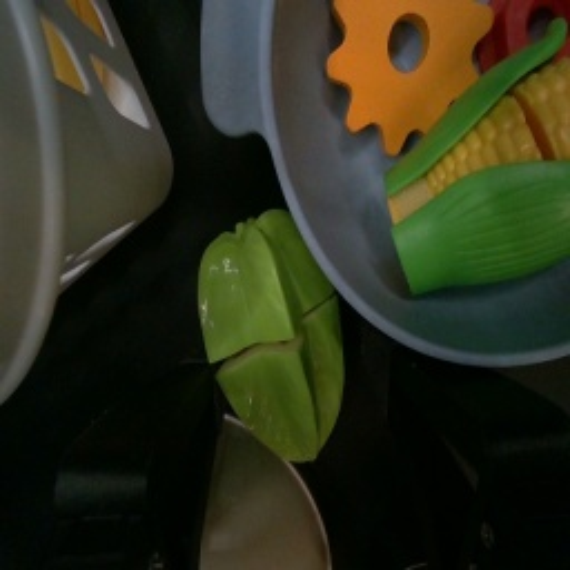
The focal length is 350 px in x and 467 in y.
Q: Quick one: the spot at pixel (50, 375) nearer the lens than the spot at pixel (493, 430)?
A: No.
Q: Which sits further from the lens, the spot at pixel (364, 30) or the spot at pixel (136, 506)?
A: spot at pixel (364, 30)
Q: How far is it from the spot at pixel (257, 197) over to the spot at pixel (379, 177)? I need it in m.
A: 0.050
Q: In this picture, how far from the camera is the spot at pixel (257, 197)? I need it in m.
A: 0.148
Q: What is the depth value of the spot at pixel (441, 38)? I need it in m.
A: 0.116
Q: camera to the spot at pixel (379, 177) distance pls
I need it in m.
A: 0.132
